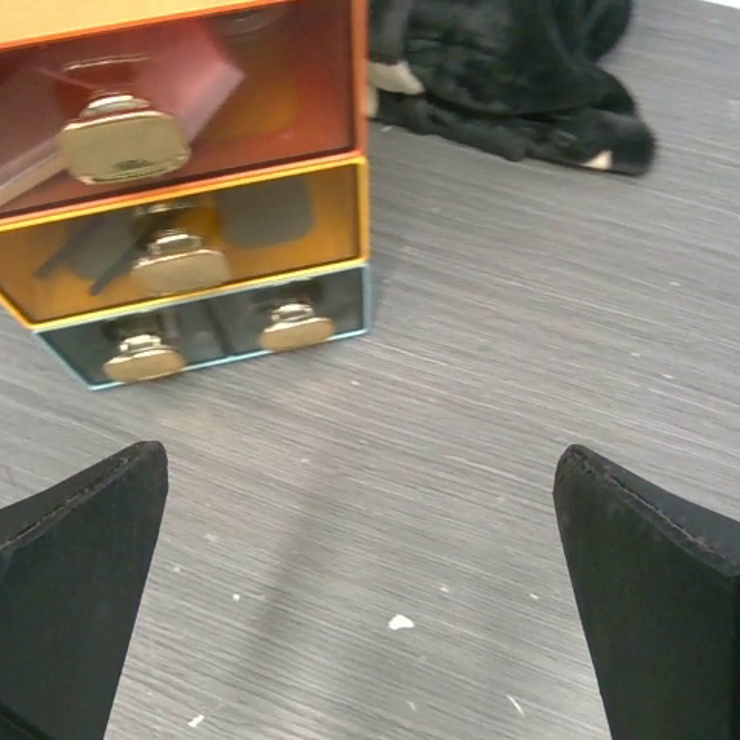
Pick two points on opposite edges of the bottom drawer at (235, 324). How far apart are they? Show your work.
Physical size ≈ 16.3 cm
Endpoints: (64, 363), (368, 295)
Apparent size = √((368 - 64)² + (363 - 295)²) = 312 px
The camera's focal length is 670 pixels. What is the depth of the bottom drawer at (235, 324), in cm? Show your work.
Depth = focal length · physical size / apparent size = 670 · 16.3 / 312 = 35.0 cm
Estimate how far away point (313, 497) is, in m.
0.354
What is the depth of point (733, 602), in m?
0.077
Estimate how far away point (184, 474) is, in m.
0.360
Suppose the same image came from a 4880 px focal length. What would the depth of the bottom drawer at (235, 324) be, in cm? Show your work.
Depth = focal length · physical size / apparent size = 4880 · 16.3 / 312 = 254.9 cm
